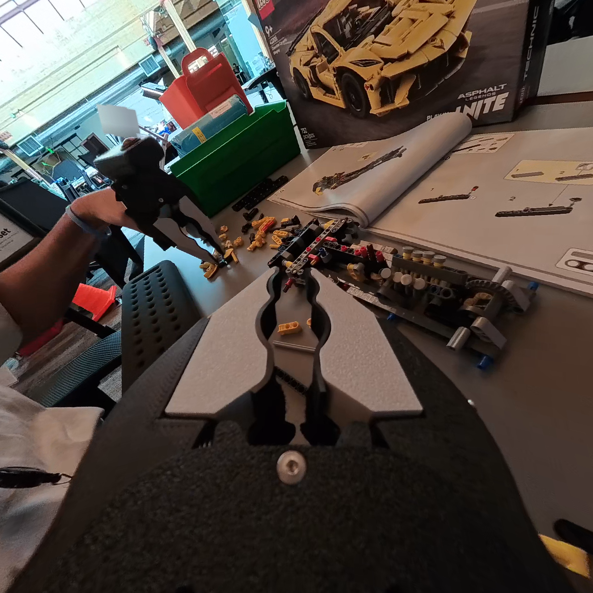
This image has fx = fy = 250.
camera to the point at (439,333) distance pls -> 6.7 inches or so.
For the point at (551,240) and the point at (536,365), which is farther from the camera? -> The point at (551,240), it's more distant.
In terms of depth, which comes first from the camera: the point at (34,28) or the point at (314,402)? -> The point at (314,402).
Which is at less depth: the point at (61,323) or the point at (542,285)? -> I'd say the point at (542,285).
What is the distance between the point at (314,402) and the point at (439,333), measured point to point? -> Straight line: 4.0 inches.
